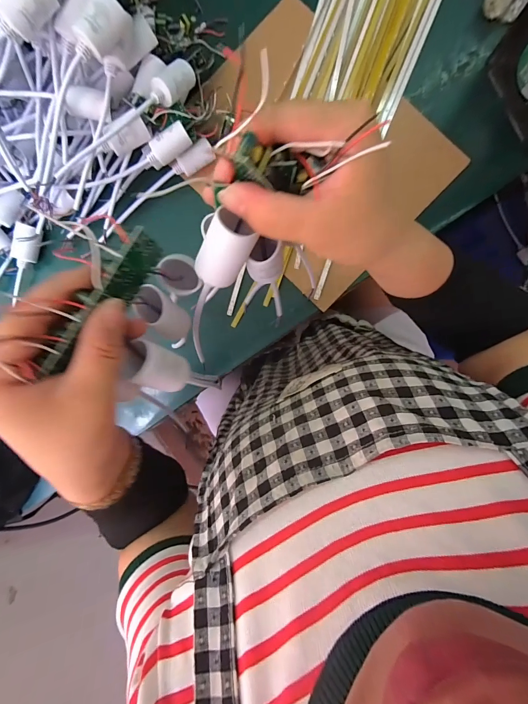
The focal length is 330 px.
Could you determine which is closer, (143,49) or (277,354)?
(143,49)

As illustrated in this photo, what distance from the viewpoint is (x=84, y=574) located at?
574mm

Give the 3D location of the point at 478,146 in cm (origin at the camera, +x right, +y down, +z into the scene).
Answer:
(28.7, -27.5, 44.1)

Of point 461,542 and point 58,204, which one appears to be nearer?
point 461,542

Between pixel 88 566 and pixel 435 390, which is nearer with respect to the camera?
pixel 435 390

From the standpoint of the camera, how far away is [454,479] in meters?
0.19

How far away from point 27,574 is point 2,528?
0.351 feet

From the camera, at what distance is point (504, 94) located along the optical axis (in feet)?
1.34

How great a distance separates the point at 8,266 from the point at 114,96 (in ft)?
0.84

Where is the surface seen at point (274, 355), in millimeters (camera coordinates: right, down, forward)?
(15, 6, 498)

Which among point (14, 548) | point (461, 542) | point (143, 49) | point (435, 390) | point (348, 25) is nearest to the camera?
point (461, 542)

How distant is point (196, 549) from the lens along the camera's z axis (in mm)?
227

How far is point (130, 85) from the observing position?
1.182 ft

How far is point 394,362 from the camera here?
250 mm

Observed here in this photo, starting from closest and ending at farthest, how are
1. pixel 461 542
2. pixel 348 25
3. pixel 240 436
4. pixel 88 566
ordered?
pixel 461 542
pixel 240 436
pixel 348 25
pixel 88 566

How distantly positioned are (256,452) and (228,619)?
0.10 meters

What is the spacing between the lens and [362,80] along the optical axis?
40.2 cm

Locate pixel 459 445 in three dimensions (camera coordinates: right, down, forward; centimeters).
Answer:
(11.2, 5.4, 18.9)

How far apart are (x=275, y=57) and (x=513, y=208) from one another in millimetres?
595

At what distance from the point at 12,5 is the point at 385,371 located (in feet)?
1.35

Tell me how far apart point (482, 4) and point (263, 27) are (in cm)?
27.1

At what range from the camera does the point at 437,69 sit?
412 mm

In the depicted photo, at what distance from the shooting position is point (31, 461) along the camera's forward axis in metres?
0.18
